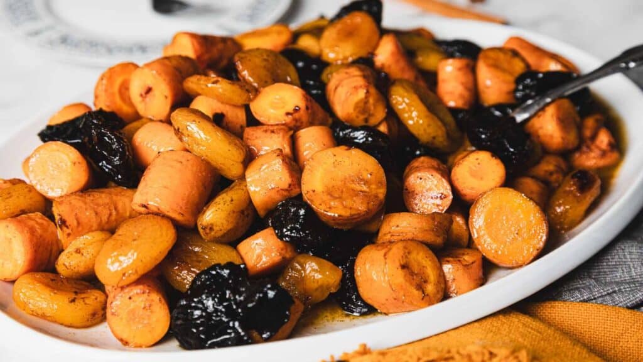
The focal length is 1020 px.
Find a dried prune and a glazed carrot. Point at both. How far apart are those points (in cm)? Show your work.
Dried prune: at (229, 309), depth ≈ 34.7 cm
Glazed carrot: at (399, 276), depth ≈ 35.4 cm
Gap across the image ≈ 5.9 cm
Depth gap = 35.4 - 34.7 = 0.7 cm
Total distance = √(gap across the image² + depth gap²) = √(5.9² + 0.7²) = 5.9 cm
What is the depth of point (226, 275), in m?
0.351
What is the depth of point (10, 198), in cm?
39.1
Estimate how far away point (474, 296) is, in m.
0.357
